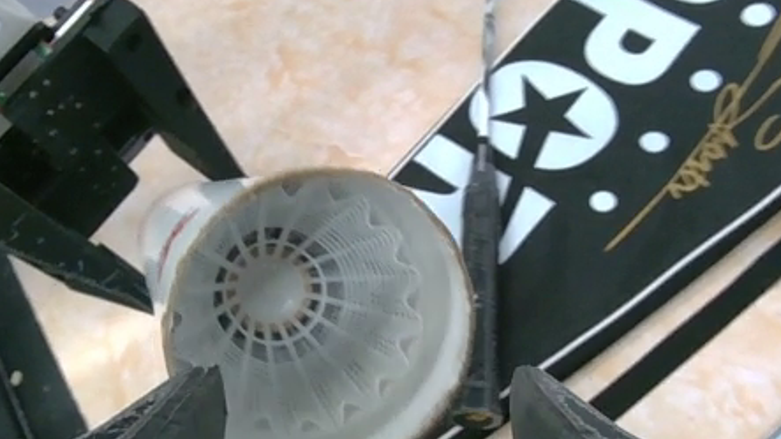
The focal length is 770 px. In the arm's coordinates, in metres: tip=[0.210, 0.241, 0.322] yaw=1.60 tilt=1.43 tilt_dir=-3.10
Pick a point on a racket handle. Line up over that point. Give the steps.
Racket handle: pixel (476, 409)
Where the gripper would land: (375, 424)
Error right in the picture ≈ 0.028 m
Error up in the picture ≈ 0.100 m
Picture right, in the arm's axes = (cos(yaw), sin(yaw)) = (cos(1.60), sin(1.60)) = (-0.029, 1.000)
Picture up, in the arm's axes = (-sin(yaw), cos(yaw)) = (-1.000, -0.029)
Move = error right · picture right + error up · picture up = 0.028 · (-0.029, 1.000) + 0.100 · (-1.000, -0.029) = (-0.101, 0.025) m
Goal = tip + move = (0.210, 0.241) + (-0.101, 0.025) = (0.109, 0.266) m
Length of the move = √((-0.101)² + 0.025²) = 0.104 m
Lined up before the move (within 0.02 m)? 0.104 ≥ 0.02, so no
